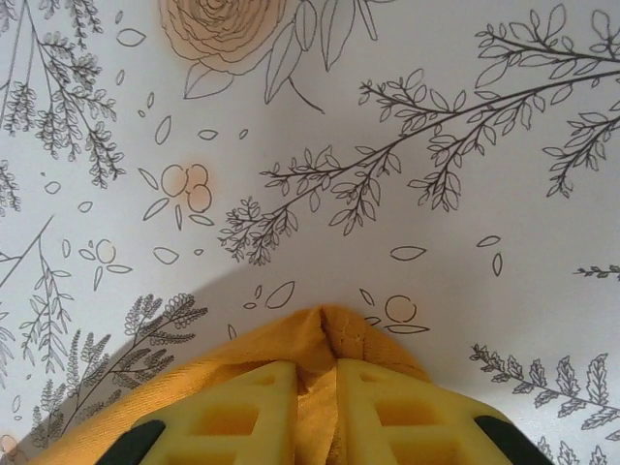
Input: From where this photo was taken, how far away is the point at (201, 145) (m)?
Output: 0.104 m
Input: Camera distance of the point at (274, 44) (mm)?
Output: 93 mm
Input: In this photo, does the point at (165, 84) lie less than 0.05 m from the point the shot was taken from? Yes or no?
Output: No
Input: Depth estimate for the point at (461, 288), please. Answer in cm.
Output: 8.7 cm
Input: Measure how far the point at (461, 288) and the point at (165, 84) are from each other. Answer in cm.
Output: 9.5 cm
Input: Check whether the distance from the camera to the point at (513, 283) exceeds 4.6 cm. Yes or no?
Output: Yes
